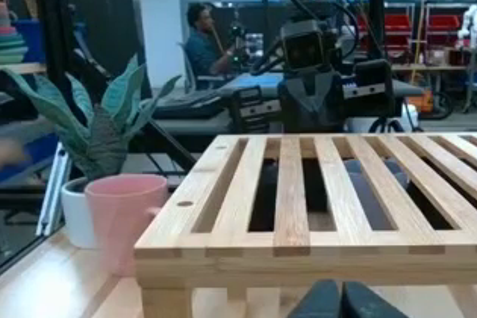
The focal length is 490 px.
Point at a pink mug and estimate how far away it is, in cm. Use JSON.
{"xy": [124, 197], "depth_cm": 56.0}
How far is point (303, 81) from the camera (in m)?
0.542
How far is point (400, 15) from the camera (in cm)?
486.3
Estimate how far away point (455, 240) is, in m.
0.214
